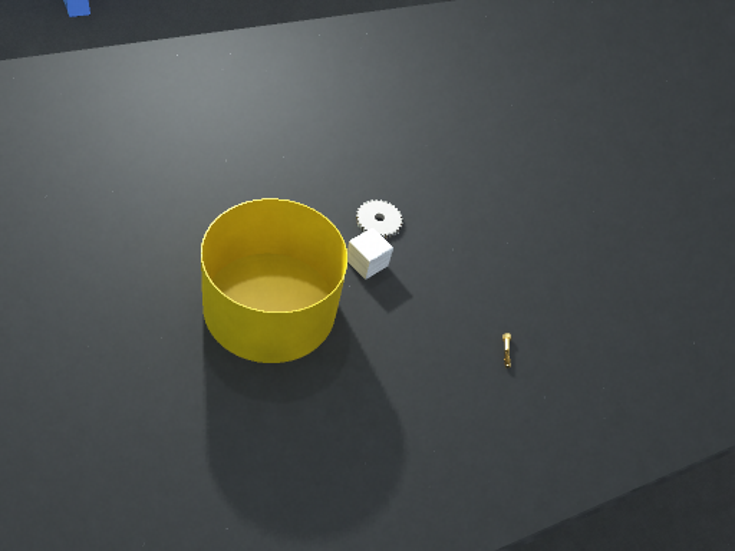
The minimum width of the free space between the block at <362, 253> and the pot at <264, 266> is 3.9cm.
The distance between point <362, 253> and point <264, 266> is 11.6cm.
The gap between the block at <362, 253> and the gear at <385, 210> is 1.6cm.
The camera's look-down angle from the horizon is 52 degrees.
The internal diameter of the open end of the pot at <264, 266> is 14.9cm.
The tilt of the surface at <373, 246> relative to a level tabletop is 0 degrees.
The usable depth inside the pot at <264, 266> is 9.4cm.
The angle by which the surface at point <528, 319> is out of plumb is 90 degrees.
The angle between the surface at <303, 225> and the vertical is 0 degrees.
